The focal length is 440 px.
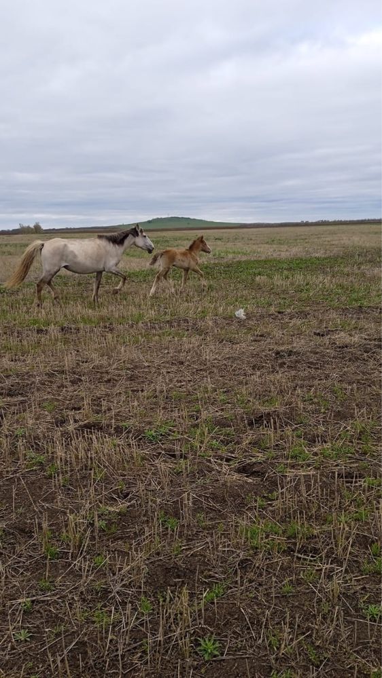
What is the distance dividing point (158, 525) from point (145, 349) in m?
4.78

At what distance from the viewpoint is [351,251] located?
2761 cm

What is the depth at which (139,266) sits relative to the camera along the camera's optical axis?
72.4 feet

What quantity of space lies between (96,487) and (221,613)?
1.63 m

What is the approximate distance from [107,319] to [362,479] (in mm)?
7527

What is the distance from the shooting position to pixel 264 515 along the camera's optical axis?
11.2 ft

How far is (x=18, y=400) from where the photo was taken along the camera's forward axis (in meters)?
5.62

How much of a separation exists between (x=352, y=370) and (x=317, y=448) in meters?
2.60

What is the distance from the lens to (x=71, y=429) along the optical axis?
475 centimetres

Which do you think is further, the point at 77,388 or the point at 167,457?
the point at 77,388

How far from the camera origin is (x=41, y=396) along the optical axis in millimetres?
5773

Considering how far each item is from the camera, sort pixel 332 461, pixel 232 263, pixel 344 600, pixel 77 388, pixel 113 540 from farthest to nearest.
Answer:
pixel 232 263 > pixel 77 388 > pixel 332 461 > pixel 113 540 > pixel 344 600

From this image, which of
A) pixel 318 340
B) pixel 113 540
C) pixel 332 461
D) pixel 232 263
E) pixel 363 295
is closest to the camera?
pixel 113 540

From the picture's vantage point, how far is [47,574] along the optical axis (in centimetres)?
281

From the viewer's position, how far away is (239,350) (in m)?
7.73

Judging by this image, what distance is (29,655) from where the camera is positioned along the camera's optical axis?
7.66ft

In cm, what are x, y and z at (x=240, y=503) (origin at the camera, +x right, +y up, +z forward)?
(40, -134, 358)

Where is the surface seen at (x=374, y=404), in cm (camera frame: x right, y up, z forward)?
(225, -80, 539)

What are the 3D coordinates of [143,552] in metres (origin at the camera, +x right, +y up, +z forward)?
(-0.32, -1.44, 2.97)

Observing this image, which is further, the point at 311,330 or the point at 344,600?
the point at 311,330

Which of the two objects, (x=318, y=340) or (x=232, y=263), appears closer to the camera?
(x=318, y=340)

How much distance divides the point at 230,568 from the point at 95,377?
408 cm

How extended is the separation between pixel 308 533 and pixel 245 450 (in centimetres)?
125
